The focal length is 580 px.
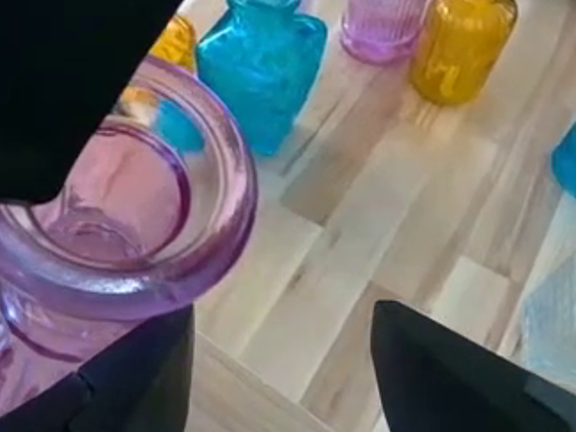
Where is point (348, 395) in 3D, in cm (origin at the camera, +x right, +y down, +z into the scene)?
(3.5, 10.7, 34.2)

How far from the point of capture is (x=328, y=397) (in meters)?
0.341

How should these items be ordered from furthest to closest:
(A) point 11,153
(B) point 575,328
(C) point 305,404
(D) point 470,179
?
(D) point 470,179 → (C) point 305,404 → (B) point 575,328 → (A) point 11,153

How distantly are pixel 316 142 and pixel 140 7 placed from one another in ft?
1.260

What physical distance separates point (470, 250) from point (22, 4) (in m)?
0.379

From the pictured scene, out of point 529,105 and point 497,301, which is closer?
point 497,301

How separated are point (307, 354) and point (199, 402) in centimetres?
16.9

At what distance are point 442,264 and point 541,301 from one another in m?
0.065

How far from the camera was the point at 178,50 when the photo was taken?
37.9 centimetres

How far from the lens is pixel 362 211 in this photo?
16.28 inches

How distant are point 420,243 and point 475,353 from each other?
1.067ft

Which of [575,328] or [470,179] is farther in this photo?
[470,179]

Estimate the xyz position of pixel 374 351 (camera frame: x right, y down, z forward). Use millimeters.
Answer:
(16, 25, 106)

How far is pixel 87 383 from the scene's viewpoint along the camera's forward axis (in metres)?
0.068

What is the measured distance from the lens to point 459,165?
1.451ft

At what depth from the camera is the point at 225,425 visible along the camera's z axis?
188 mm

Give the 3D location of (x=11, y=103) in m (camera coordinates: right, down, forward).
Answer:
(-0.033, -0.014, 0.066)

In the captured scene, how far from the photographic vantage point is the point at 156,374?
7.2 cm

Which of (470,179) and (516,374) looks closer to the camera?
(516,374)

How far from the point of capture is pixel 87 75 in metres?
0.068

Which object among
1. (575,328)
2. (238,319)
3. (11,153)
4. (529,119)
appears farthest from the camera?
(529,119)

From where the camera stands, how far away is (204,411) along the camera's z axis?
190 millimetres

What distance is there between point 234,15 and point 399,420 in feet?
0.999
